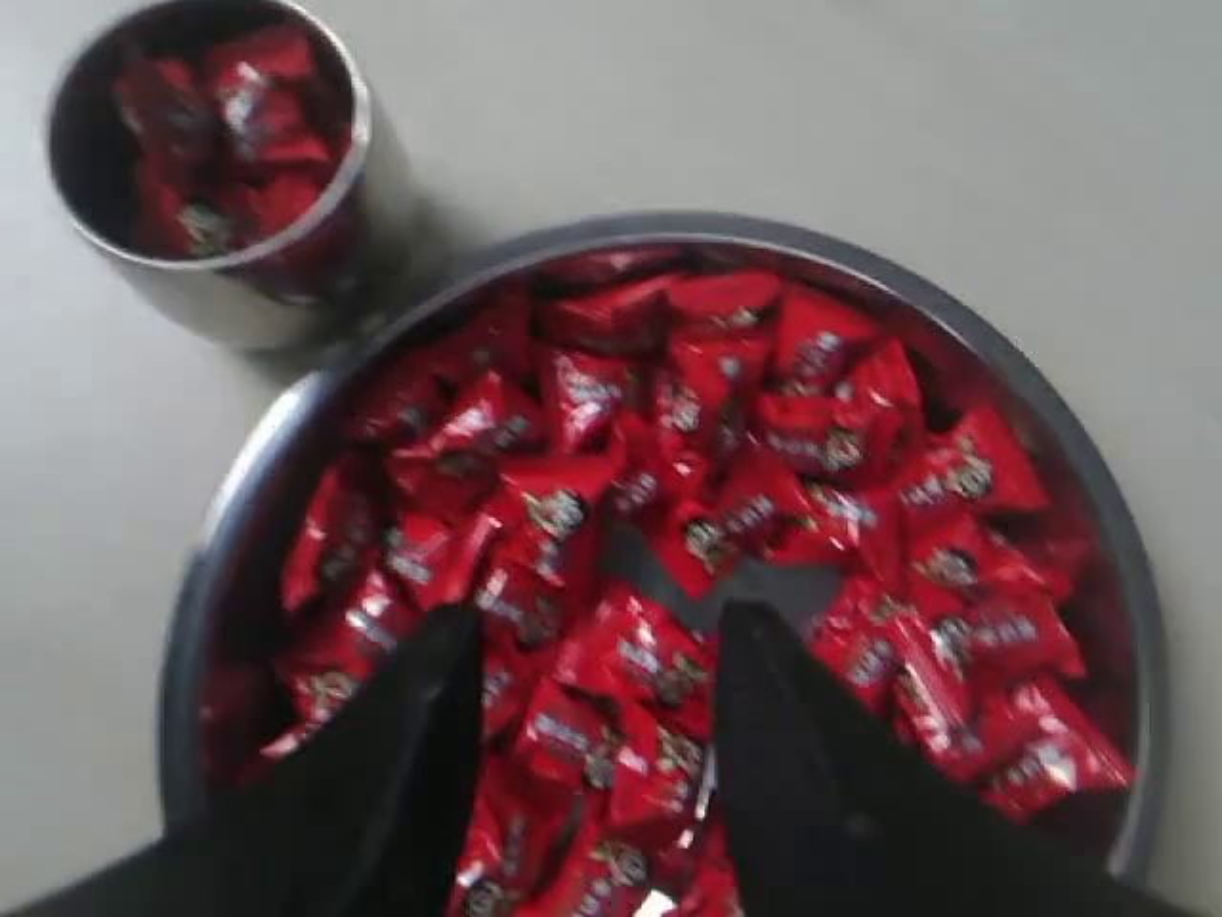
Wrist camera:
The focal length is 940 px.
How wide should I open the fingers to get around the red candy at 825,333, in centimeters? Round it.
2 cm
